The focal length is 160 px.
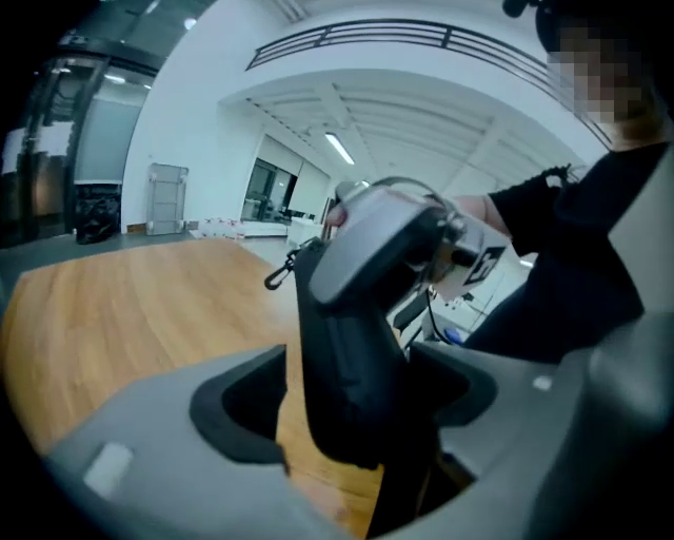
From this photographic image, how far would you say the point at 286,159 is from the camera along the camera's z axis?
10.929 feet

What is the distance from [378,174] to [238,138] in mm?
3108

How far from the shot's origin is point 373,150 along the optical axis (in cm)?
251.7

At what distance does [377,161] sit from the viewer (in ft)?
9.62

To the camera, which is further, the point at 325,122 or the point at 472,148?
the point at 325,122

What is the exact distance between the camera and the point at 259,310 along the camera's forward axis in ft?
1.35

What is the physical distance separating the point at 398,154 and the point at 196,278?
310.1 cm

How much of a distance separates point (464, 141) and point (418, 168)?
1.25m

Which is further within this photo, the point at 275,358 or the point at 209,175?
the point at 209,175

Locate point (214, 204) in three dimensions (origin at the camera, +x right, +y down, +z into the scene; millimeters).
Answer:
(-2321, -1129, 2244)

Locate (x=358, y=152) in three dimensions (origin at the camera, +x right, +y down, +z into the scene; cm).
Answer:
(26.1, -231.3, 278.2)

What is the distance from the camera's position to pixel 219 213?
2417mm

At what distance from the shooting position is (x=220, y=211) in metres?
2.42

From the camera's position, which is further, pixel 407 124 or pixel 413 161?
pixel 413 161

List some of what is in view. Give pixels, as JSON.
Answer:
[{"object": "small clip", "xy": [278, 276]}]

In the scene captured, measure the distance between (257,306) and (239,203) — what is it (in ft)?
10.66

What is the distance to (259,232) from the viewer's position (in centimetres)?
353.9

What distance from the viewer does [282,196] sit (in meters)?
3.92
